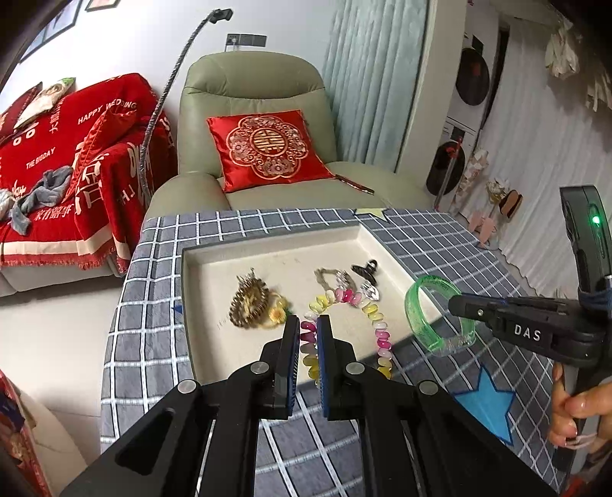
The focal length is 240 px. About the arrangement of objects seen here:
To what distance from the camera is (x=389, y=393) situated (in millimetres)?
62

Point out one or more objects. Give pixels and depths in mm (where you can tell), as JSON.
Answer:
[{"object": "red throw", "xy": [57, 153]}, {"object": "cream tray", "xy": [268, 245], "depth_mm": 340}, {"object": "green armchair", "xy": [253, 88], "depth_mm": 843}, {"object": "red cushion", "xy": [268, 147], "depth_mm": 779}]

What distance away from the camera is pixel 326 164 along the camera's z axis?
108.6 centimetres

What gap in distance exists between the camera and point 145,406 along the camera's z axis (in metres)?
0.16

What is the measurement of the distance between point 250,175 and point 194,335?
25.33 inches

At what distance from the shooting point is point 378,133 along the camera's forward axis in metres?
0.97

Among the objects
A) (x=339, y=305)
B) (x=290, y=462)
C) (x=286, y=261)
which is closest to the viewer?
(x=290, y=462)

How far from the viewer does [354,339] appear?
0.26 metres

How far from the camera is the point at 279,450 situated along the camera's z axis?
156 mm

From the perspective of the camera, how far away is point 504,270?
1.385 feet

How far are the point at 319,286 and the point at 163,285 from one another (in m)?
0.21

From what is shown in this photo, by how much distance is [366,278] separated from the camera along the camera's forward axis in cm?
32.9

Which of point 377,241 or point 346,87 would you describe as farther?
point 346,87

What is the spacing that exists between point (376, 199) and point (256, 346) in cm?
67.2

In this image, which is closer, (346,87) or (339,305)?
(339,305)

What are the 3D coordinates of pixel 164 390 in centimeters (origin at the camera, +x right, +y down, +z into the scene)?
(-14.3, 12.7, 17.6)

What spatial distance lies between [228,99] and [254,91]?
127mm

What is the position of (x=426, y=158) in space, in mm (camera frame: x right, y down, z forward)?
(643, -561, 1087)
